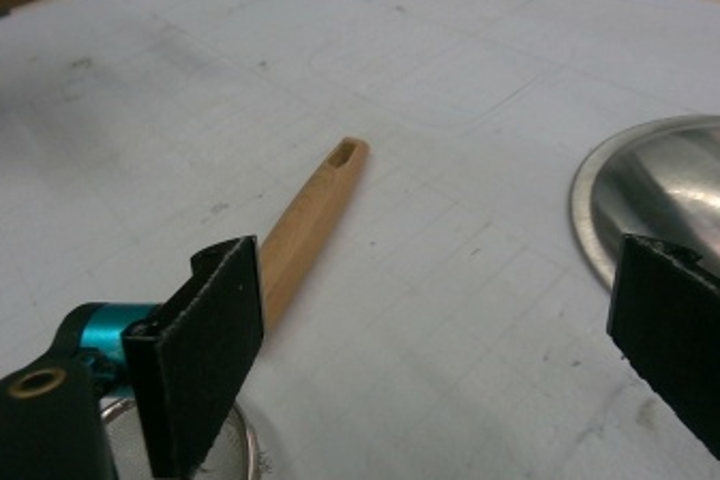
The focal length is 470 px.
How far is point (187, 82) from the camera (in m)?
0.326
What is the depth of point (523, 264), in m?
0.187
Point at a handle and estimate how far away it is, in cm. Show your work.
Location: (309, 230)
Edge pixels: (282, 216), (326, 241)
Apparent size = √((326 - 282)² + (241 - 216)²) = 51 px
Real size ≈ 2.2 cm
Depth = focal length · real size / apparent size = 470 · 2.2 / 51 = 20.3 cm
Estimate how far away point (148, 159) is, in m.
0.268
